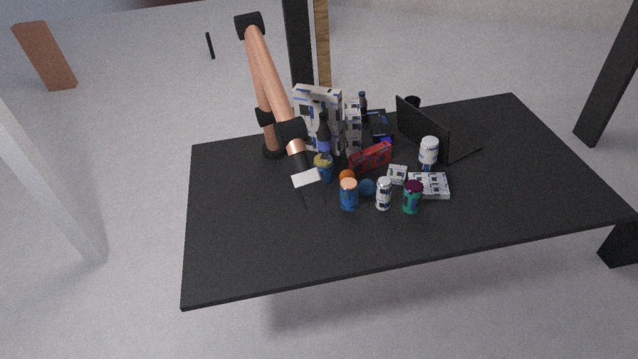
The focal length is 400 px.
1. Depth comparison between the can seen at (412, 196) and the box seen at (370, 157): which is farther? Tell me briefly.
The box is the farther one.
2. Depth comparison between the ball seen at (367, 186) and the spot at (368, 139): which is farther? Tell me briefly.
The spot at (368, 139) is the farther one.
3. Depth comparison between the spot at (382, 340) and the spot at (312, 115): which is farther? Tell me briefly.
The spot at (382, 340) is the farther one.
4. What's the distance from my viewpoint to the bottle seen at (324, 135) in metres? Tell me briefly.
1.58 m or so.
5. Compute the depth of the spot at (110, 352) in camera coordinates. (in metres) Tell me briefly.
The camera is 1.91 m from the spot at (110, 352).
6. Compute the depth of the spot at (294, 137) in camera coordinates. (in metres) Tell me briefly.
Approximately 1.24 m.
7. Could you estimate how far the spot at (408, 164) is from the camera in metres? Tell me briefly.
It's about 1.64 m away.
